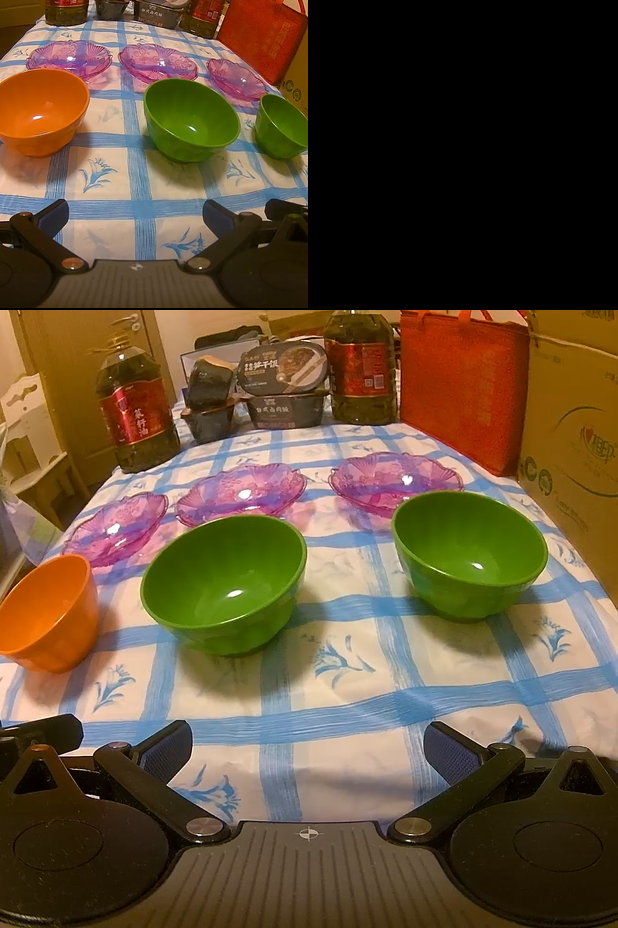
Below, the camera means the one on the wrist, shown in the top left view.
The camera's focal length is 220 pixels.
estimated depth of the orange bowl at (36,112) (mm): 303
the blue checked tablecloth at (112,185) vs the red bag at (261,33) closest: blue checked tablecloth
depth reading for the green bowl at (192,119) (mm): 370
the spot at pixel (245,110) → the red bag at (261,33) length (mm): 367
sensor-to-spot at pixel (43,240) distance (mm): 68
